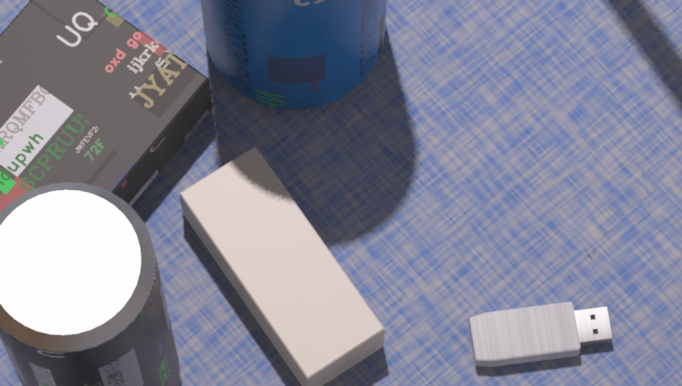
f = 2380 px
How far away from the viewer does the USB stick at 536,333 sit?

33 in

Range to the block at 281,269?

32 in

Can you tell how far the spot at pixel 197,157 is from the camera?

34 in

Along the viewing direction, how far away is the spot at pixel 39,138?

33 in

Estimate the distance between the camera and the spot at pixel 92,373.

28 in

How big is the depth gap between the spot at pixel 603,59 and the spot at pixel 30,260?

7 in

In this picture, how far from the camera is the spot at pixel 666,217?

33 in

